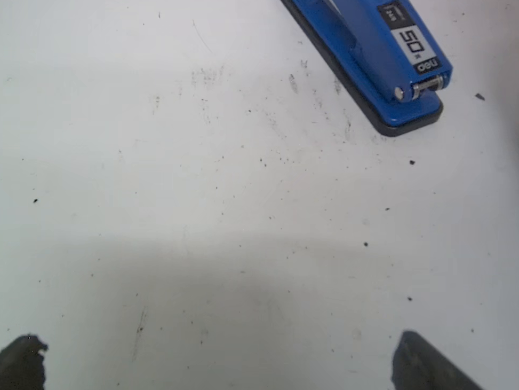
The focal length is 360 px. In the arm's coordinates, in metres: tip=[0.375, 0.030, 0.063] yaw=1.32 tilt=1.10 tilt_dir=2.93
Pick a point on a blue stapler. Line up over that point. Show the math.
Blue stapler: pixel (347, 2)
Going straight down, the gripper lands at: (230, 373)
Offset right in the image ~ 0.069 m
Offset up in the image ~ 0.155 m
Image right, in the arm's axes = (cos(yaw), sin(yaw)) = (cos(1.32), sin(1.32)) = (0.248, 0.969)
Image up, in the arm's axes = (-sin(yaw), cos(yaw)) = (-0.969, 0.248)
Move = offset right * image right + offset up * image up = 0.069 * (0.248, 0.969) + 0.155 * (-0.969, 0.248) = (-0.133, 0.105) m
Target = tip + move = (0.375, 0.030) + (-0.133, 0.105) = (0.242, 0.135) m
Length of the move = sqrt((-0.133)**2 + 0.105**2) = 0.169 m
Already lined up (within 0.02 m)? 0.169 >= 0.02, so no
